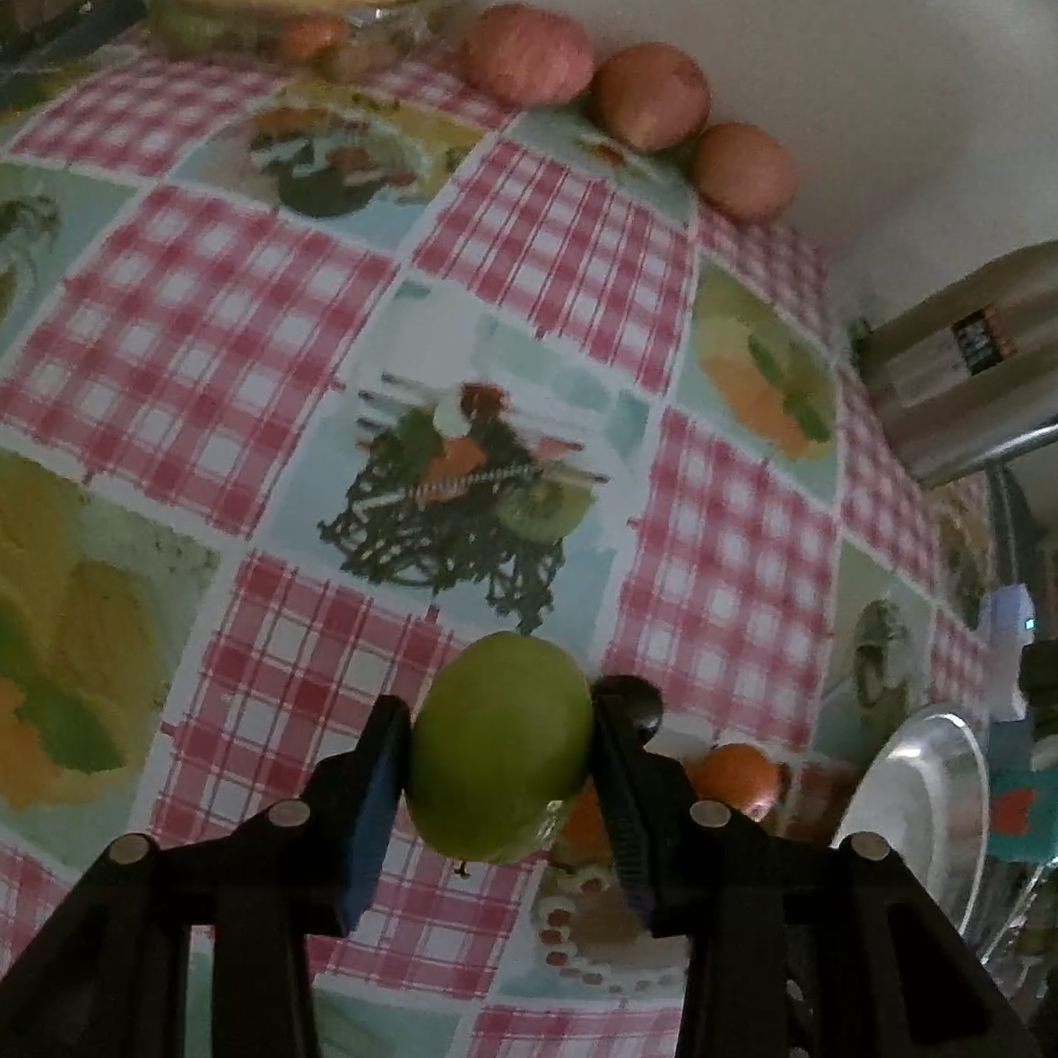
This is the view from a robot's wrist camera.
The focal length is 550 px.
- To get to the green fruit at (505, 719) in this view, which way must the silver tray at (923, 793) slide, left or right?
- Left
- Estimate the width of the green fruit at (505, 719): is it above 50 millimetres? (yes/no)
- No
- Does moving the green fruit at (505, 719) to where the silver tray at (923, 793) is mean moving it farther from the camera or closer to the camera?
- Farther
